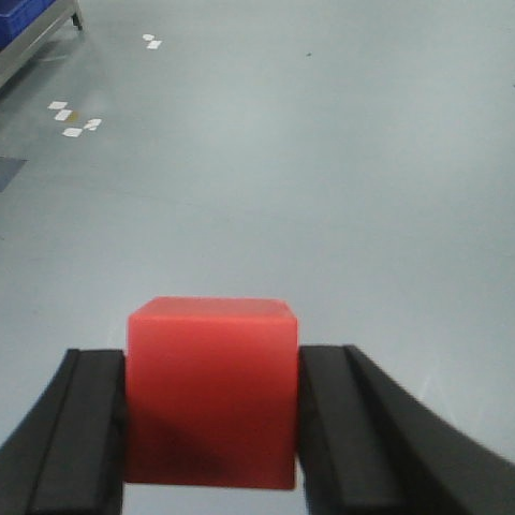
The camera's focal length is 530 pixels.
The distance between the lens and the red block is 107 mm.
To fit around the red block, the fingers should spread 33 mm.
